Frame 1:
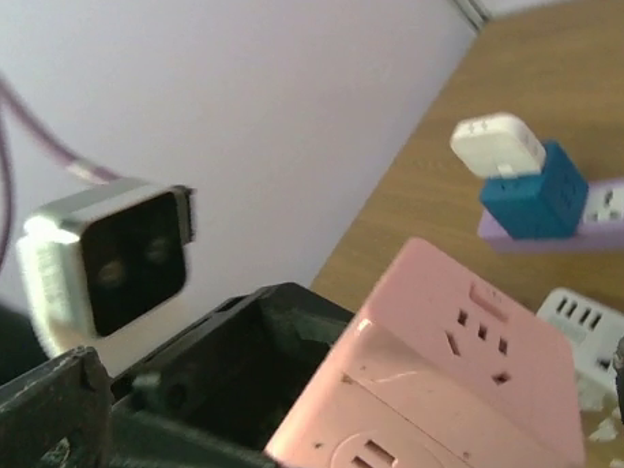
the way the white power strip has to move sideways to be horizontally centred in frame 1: left.
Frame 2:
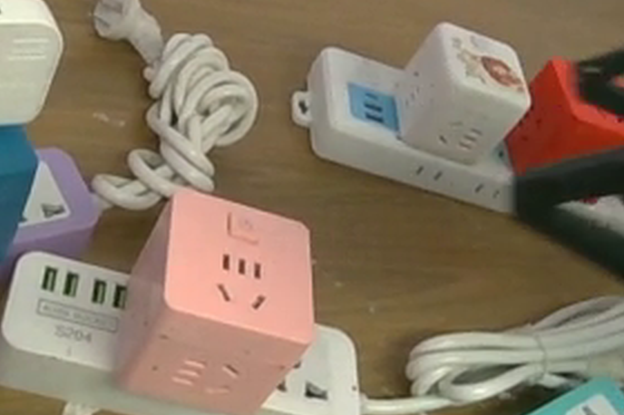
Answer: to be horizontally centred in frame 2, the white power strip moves right.
